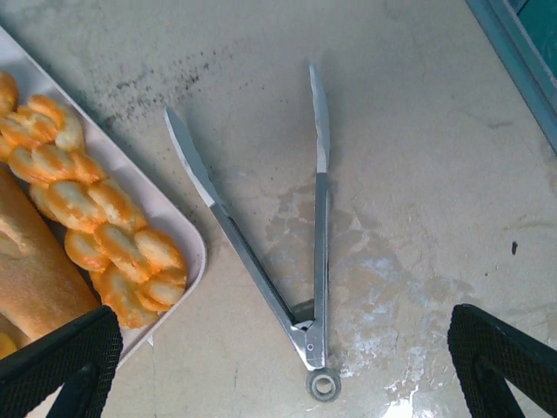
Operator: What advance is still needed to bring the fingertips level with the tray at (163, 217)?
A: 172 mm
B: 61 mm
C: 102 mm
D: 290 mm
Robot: A
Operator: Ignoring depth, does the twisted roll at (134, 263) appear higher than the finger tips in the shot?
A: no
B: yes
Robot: B
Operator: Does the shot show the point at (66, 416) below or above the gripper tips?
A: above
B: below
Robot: B
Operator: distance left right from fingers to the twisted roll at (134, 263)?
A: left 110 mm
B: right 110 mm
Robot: A
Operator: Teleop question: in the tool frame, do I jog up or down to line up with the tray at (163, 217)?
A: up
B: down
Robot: B
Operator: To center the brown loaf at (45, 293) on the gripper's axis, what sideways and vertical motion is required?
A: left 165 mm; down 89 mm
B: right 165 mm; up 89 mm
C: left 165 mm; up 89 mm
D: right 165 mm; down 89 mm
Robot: A
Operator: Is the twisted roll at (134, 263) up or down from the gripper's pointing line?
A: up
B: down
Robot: B
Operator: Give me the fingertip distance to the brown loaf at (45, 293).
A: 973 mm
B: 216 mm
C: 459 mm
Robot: B
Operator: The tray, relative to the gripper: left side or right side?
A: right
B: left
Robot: B
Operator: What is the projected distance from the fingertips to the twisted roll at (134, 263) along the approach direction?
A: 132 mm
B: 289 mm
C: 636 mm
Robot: A
